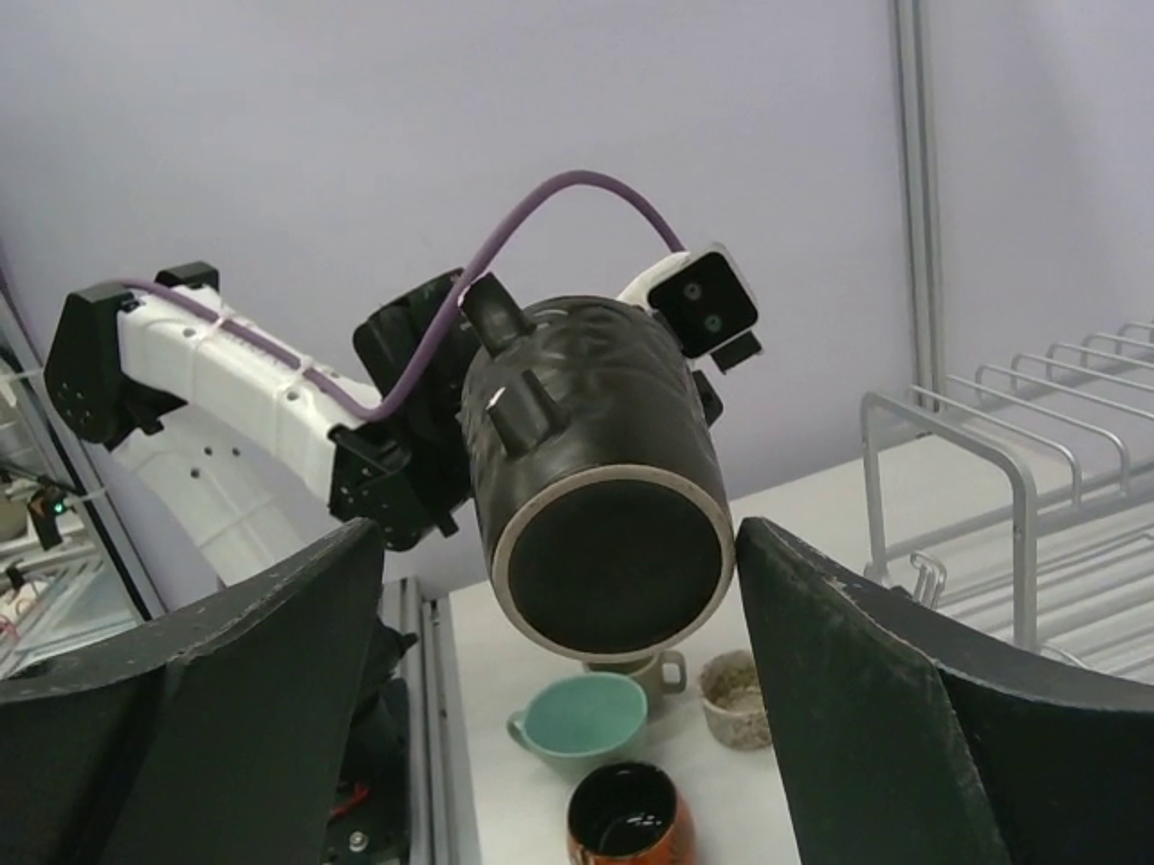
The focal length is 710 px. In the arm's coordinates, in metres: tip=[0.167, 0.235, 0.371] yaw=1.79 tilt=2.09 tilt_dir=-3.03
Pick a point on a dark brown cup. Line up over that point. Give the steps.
Dark brown cup: at (631, 819)
Spot straight below the gripper: (559, 534)
Gap right in the image ≈ -0.020 m, ignoring height (the point only appears right of the landing spot because of the viewpoint)
Gap up in the image ≈ 0.222 m, ignoring height (the point only appears below the landing spot because of the viewpoint)
Image right, in the arm's axes = (cos(yaw), sin(yaw)) = (cos(1.79), sin(1.79)) = (-0.217, 0.976)
Image up, in the arm's axes = (-sin(yaw), cos(yaw)) = (-0.976, -0.217)
Move = gap right × image right + gap up × image up = -0.020 × (-0.217, 0.976) + 0.222 × (-0.976, -0.217) = (-0.212, -0.068) m
Target = tip + move = (0.167, 0.235) + (-0.212, -0.068) = (-0.045, 0.167) m
Length of the move = √((-0.212)² + (-0.068)²) = 0.223 m
Lined up before the move (within 0.02 m)? 0.223 ≥ 0.02, so no
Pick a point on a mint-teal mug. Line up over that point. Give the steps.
Mint-teal mug: at (583, 725)
Spot straight below the gripper: (559, 534)
Gap right in the image ≈ -0.049 m, ignoring height (the point only appears right of the landing spot because of the viewpoint)
Gap up in the image ≈ 0.298 m, ignoring height (the point only appears below the landing spot because of the viewpoint)
Image right, in the arm's axes = (cos(yaw), sin(yaw)) = (cos(1.79), sin(1.79)) = (-0.217, 0.976)
Image up, in the arm's axes = (-sin(yaw), cos(yaw)) = (-0.976, -0.217)
Move = gap right × image right + gap up × image up = -0.049 × (-0.217, 0.976) + 0.298 × (-0.976, -0.217) = (-0.280, -0.112) m
Target = tip + move = (0.167, 0.235) + (-0.280, -0.112) = (-0.113, 0.123) m
Length of the move = √((-0.280)² + (-0.112)²) = 0.302 m
Lined up before the move (within 0.02 m)? 0.302 ≥ 0.02, so no
